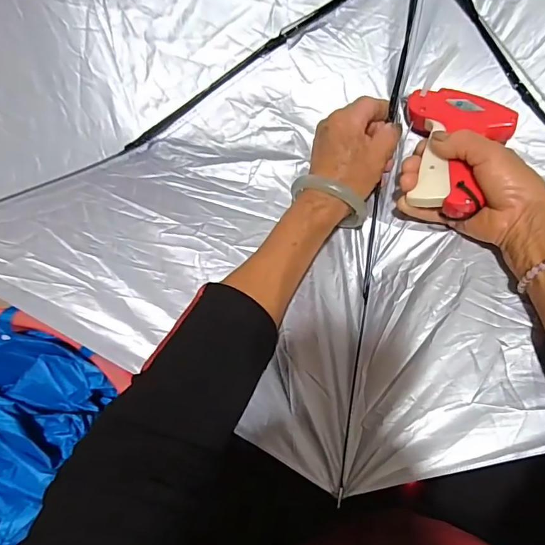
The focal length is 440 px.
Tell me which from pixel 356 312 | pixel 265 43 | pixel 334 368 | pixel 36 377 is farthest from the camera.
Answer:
pixel 36 377

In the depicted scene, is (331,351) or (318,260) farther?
(318,260)

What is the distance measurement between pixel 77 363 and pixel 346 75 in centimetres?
42.3

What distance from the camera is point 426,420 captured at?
311 mm

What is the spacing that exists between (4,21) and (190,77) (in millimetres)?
139

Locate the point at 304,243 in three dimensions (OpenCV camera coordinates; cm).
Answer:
(2.9, -2.2, 35.6)

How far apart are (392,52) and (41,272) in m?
0.364

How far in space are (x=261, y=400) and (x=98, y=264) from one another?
0.563 feet

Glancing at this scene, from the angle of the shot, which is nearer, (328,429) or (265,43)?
(328,429)

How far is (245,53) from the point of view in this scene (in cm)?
44.9

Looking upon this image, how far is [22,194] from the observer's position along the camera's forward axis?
41.2 centimetres

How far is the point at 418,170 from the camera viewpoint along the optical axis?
1.238 ft

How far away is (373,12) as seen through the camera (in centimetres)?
43.7

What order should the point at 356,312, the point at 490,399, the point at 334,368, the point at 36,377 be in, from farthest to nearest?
the point at 36,377 → the point at 356,312 → the point at 334,368 → the point at 490,399

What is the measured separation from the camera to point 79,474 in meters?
0.261

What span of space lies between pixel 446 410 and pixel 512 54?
13.17 inches

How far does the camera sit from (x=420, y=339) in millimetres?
351

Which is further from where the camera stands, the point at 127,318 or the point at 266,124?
the point at 266,124

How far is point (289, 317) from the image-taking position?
1.245ft

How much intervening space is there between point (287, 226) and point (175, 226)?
0.375 feet

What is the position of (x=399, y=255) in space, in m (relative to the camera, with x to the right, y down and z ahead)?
(0.122, -0.015, 0.400)

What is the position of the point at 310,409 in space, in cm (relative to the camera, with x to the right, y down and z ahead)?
(3.3, 10.9, 33.9)

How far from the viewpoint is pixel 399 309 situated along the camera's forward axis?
378 mm
